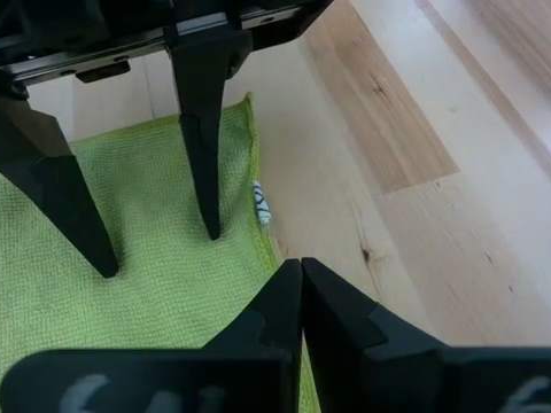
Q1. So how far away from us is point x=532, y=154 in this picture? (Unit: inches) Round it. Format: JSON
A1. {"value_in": 7}

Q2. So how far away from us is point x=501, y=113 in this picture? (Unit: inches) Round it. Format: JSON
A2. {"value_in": 8}

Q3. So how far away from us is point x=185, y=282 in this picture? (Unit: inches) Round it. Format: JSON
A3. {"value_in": 6}

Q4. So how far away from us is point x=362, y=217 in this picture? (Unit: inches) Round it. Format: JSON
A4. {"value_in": 7}

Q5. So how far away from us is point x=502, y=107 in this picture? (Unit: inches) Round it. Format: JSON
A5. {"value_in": 8}

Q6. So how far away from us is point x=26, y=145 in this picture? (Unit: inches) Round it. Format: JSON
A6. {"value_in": 5}

